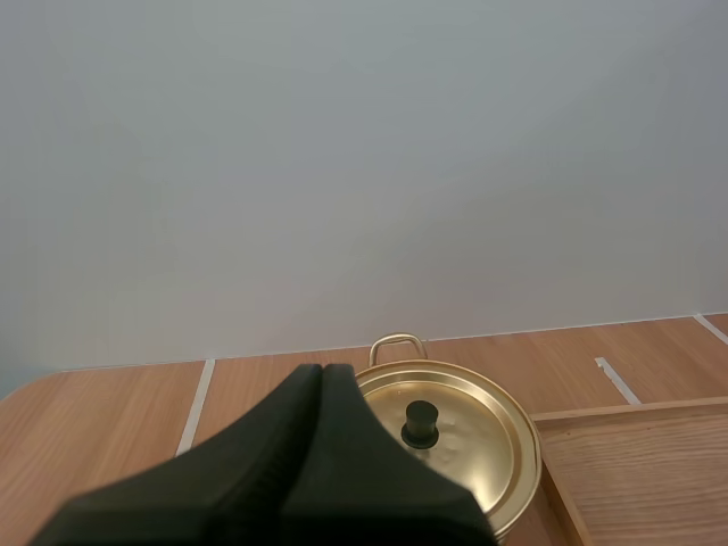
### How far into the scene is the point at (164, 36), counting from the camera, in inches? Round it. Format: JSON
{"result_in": 14}

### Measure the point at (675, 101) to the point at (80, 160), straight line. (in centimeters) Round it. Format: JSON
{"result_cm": 55}

